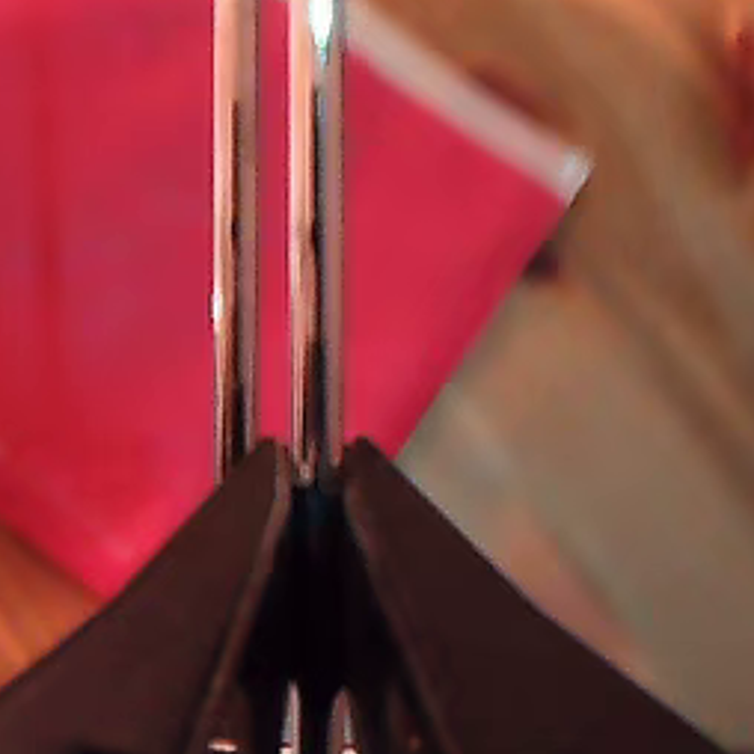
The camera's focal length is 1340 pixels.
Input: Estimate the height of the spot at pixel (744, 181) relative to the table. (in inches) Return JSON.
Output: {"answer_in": 0.0}
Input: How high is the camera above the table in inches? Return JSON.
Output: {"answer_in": 13.7}
